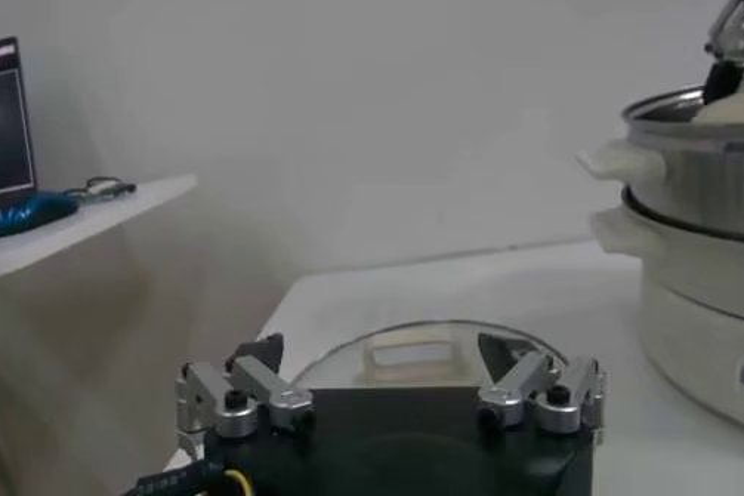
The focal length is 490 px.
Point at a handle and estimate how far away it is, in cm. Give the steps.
Position in the image: (623, 162)
Edges: (579, 161), (664, 161)
Size in pixels = 664 - 579 = 85 px
Physical size ≈ 6.1 cm
Distance = focal length × physical size / size in pixels = 490 × 6.1 / 85 = 35.2 cm
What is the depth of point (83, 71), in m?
0.790
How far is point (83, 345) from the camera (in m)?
0.954
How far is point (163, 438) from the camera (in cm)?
99.2
